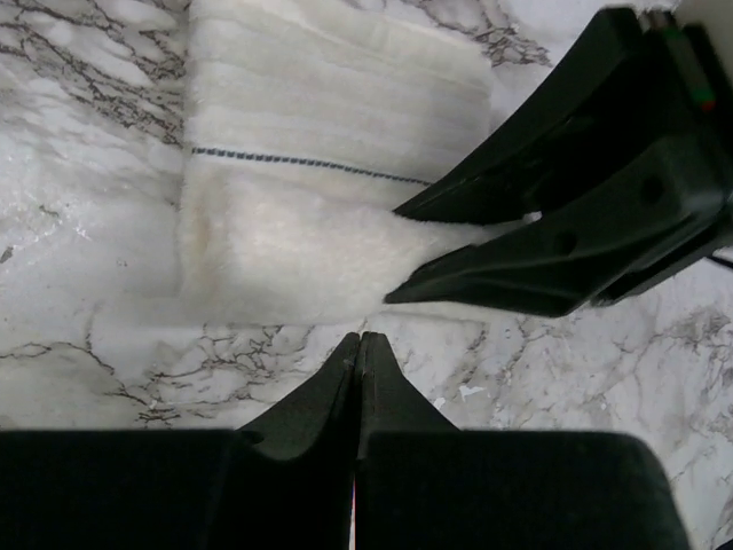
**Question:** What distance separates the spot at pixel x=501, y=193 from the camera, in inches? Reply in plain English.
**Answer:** The distance from the camera to the spot at pixel x=501, y=193 is 7.8in.

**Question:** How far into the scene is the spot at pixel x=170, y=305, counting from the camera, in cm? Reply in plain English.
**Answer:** The spot at pixel x=170, y=305 is at a depth of 19.7cm.

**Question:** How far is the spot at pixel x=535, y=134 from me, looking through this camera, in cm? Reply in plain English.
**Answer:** Looking through the camera, the spot at pixel x=535, y=134 is about 17.0cm away.

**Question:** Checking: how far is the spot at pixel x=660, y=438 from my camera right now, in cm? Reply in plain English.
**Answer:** Looking through the camera, the spot at pixel x=660, y=438 is about 38.1cm away.

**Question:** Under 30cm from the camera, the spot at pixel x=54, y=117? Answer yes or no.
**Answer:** yes

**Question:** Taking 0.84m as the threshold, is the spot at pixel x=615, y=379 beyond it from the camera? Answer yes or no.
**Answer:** no

